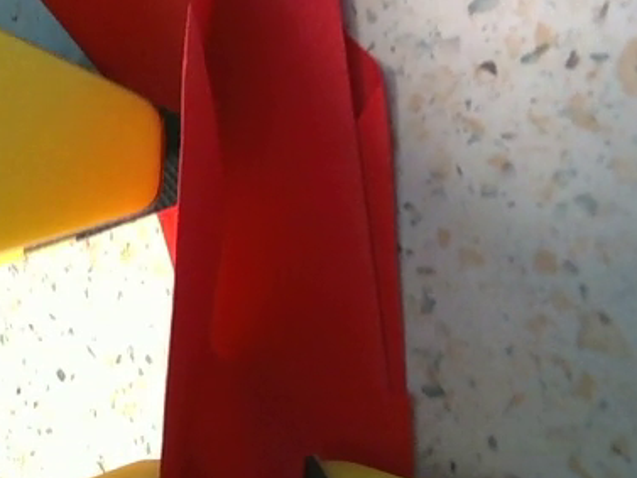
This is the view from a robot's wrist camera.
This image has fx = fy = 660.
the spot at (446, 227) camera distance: 9.0 cm
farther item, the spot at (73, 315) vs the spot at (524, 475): The spot at (73, 315)
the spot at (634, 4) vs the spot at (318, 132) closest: The spot at (634, 4)
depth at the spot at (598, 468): 7.9 cm
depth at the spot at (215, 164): 9.5 cm
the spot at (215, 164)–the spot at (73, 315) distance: 7.2 cm
